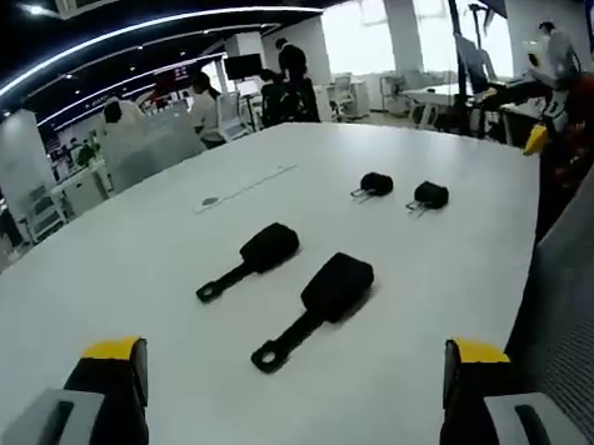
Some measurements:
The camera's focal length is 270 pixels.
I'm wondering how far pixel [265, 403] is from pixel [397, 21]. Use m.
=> 5.215 m
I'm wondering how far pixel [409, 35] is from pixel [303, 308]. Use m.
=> 4.972 m
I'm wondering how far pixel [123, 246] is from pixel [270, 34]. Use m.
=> 6.871 m
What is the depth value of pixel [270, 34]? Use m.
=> 5.412 m
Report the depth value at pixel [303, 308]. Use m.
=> 0.285 m
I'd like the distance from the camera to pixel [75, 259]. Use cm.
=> 47.4 cm
